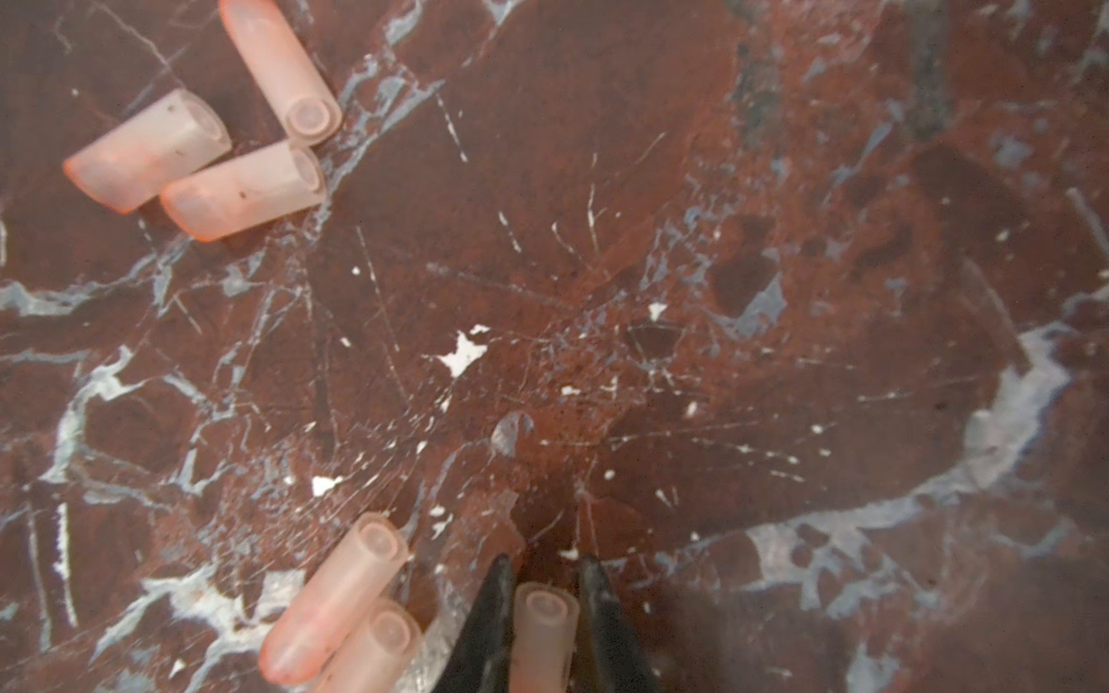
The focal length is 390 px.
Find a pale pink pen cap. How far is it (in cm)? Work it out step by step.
Location: (332, 602)
Opposite edges: (307, 583), (357, 623)
Apparent size = √((357 − 307)² + (623 − 583)²) = 64 px
Real size ≈ 1.5 cm
Depth = focal length × real size / apparent size = 390 × 1.5 / 64 = 9.1 cm
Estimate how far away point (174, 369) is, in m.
0.112
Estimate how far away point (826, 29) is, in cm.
10.2
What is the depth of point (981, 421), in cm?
9.2
